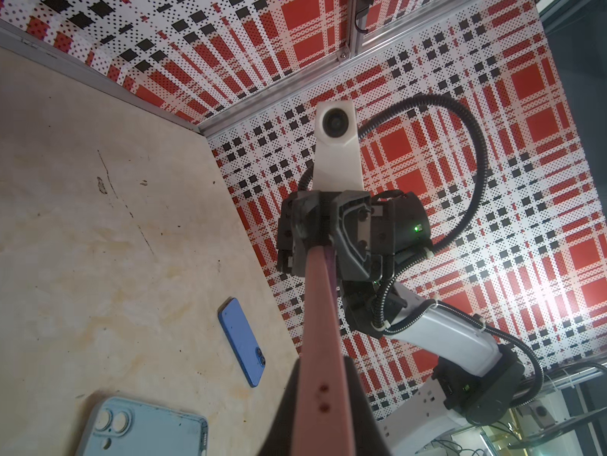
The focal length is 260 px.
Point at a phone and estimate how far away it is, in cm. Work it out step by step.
Position in the image: (232, 317)
Endpoints: (225, 303), (260, 378)
Size in the image = sqrt((260 - 225)^2 + (378 - 303)^2) = 83 px
True size ≈ 15.0 cm
Depth = focal length * true size / size in the image = 260 * 15.0 / 83 = 47.0 cm
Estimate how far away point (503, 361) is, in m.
0.35
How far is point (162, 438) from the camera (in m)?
0.28
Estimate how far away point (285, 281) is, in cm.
77.7
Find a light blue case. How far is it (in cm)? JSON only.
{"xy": [159, 431], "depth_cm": 27.5}
